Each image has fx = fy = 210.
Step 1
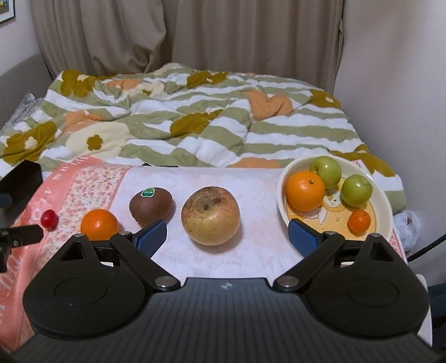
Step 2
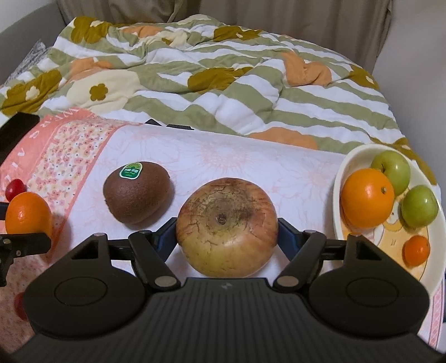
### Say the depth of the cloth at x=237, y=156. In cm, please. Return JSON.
{"value_cm": 22.7}

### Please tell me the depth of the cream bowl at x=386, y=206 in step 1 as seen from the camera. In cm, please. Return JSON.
{"value_cm": 26.5}

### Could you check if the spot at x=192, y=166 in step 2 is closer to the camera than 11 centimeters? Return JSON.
{"value": false}

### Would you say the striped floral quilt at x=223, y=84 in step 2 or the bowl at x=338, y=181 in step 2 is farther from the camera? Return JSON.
{"value": "striped floral quilt"}

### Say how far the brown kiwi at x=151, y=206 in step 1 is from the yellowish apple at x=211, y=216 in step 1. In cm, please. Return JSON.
{"value_cm": 8.8}

